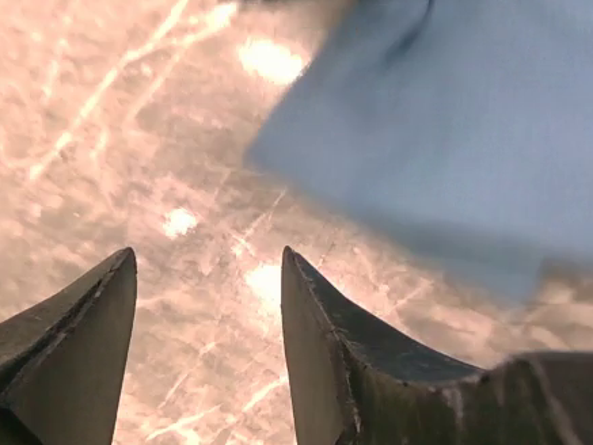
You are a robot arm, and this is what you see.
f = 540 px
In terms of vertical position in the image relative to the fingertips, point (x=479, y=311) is further down.
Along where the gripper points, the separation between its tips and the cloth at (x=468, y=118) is 3.9 in.
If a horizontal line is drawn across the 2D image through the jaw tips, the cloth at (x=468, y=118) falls above it.
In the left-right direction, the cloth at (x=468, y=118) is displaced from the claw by 4.5 in to the right.
